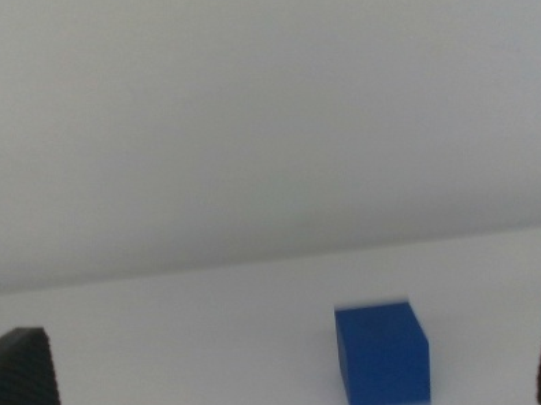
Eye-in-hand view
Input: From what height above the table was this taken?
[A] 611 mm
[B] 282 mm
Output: [B]
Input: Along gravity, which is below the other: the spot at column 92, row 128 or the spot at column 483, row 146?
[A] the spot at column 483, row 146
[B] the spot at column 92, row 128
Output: [A]
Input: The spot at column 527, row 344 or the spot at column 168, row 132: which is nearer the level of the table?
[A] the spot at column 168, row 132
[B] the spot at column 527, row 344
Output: [B]
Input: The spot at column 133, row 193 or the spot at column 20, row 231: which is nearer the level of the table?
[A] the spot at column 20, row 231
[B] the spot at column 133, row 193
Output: [A]
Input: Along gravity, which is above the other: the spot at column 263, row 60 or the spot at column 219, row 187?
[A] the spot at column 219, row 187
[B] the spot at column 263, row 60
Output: [B]
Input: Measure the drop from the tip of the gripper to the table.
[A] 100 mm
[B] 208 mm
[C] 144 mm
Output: [B]
